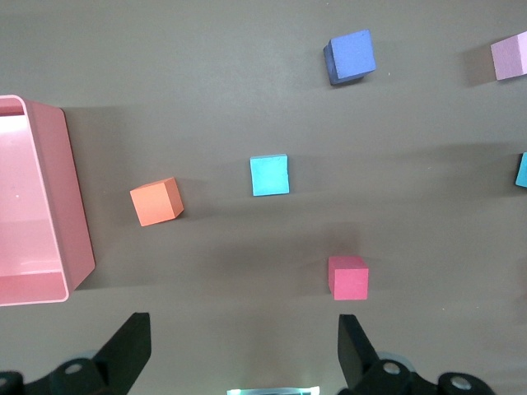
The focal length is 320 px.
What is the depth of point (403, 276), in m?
0.614
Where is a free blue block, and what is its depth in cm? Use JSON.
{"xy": [271, 174], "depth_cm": 51.0}
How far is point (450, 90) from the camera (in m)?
0.540
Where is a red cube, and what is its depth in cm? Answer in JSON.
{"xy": [347, 277], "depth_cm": 54.9}
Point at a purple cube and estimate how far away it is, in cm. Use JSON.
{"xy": [511, 57], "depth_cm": 49.8}
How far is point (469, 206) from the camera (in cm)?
58.5
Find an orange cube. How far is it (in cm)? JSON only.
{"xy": [157, 202], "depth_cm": 51.9}
